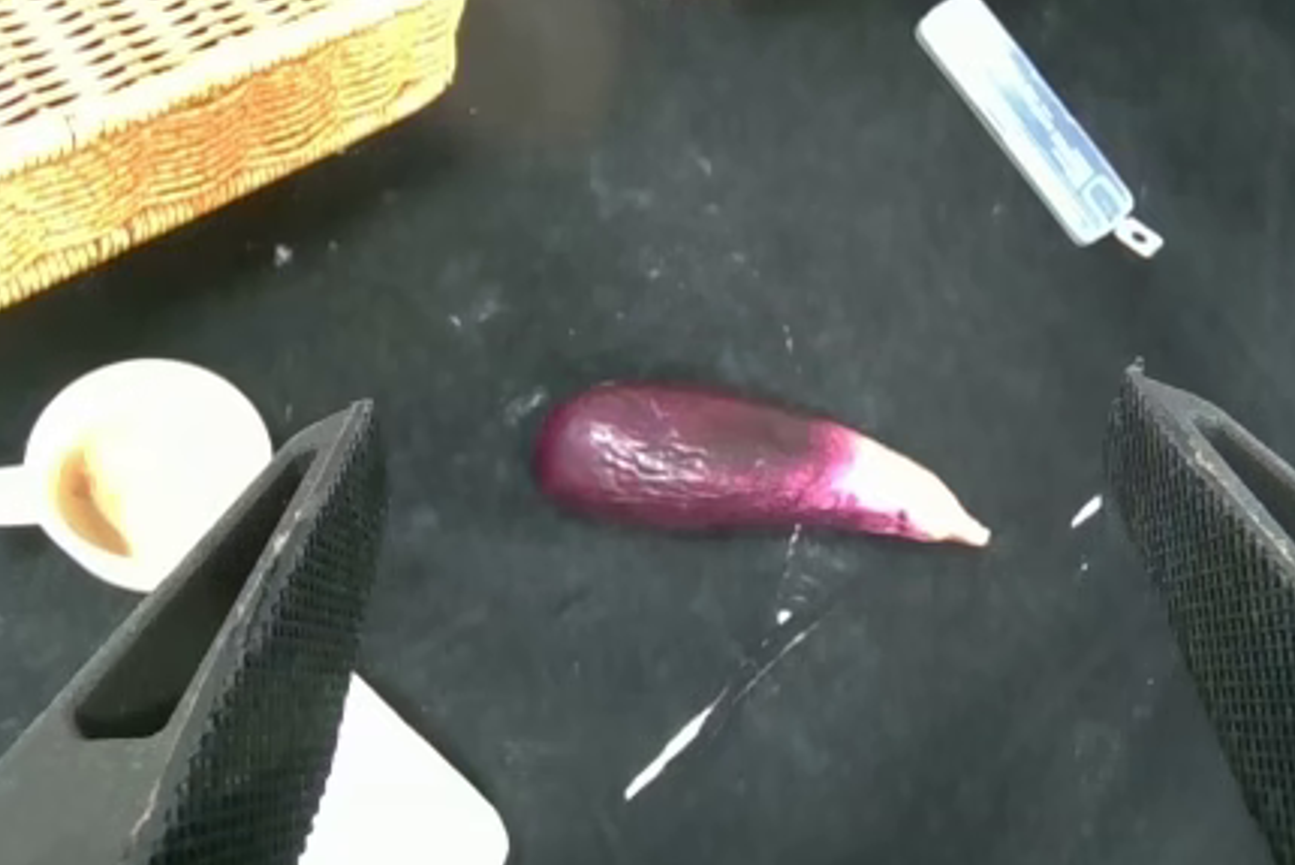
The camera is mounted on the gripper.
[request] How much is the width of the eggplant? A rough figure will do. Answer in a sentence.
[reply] To grasp the eggplant, the gripper must open about 40 mm.
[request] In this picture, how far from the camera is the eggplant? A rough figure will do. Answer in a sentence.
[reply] Looking through the camera, the eggplant is about 306 mm away.
